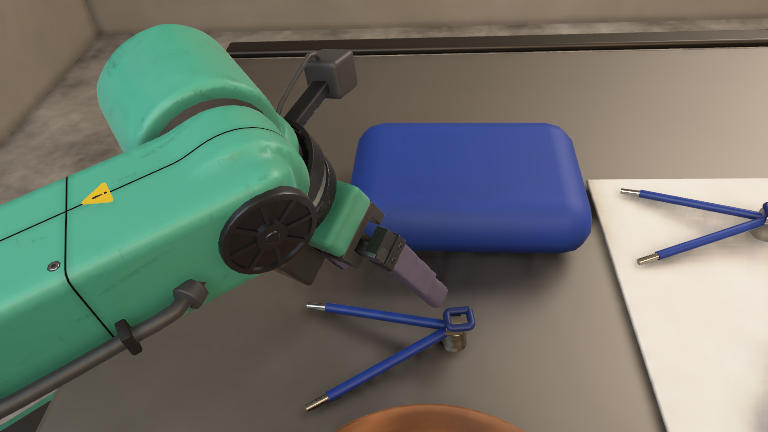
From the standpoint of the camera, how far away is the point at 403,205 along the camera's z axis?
19.99 inches

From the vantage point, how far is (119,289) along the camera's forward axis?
206 mm

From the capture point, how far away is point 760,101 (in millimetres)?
699

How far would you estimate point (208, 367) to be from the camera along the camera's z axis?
46.3 cm

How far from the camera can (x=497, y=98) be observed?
0.733m

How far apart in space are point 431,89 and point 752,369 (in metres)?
0.473

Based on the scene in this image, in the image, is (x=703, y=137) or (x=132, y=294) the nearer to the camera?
(x=132, y=294)

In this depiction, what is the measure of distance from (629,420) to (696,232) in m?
0.210

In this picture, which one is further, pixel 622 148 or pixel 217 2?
pixel 217 2

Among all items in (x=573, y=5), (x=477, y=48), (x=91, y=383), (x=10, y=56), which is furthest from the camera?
(x=573, y=5)

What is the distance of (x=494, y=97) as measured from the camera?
2.410 ft

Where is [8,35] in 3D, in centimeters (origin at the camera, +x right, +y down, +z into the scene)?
(-133.8, -64.3, 210.8)

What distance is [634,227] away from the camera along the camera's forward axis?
0.546 meters

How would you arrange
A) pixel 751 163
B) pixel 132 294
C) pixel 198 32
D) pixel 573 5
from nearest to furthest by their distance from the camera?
pixel 132 294
pixel 198 32
pixel 751 163
pixel 573 5

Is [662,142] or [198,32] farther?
[662,142]

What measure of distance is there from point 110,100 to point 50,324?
4.17 inches

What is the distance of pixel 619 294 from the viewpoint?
1.629 ft

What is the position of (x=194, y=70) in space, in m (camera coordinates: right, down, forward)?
(-0.078, -0.060, 0.245)

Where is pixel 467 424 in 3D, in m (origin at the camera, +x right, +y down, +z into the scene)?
(0.052, 0.131, 0.371)

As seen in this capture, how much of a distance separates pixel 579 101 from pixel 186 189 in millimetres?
606

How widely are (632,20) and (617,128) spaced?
7.053 ft

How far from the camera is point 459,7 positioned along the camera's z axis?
2.527 m

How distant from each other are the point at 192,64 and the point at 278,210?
0.078 m
